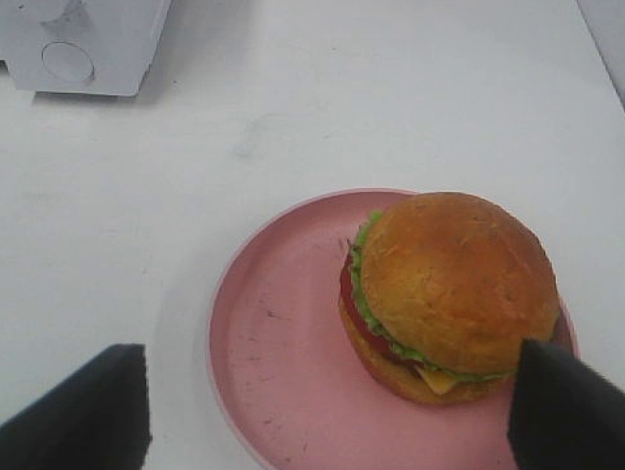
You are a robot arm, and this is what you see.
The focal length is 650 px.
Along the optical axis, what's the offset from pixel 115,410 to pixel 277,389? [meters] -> 0.273
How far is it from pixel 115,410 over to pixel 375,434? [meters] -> 0.279
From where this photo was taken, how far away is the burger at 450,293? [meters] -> 0.308
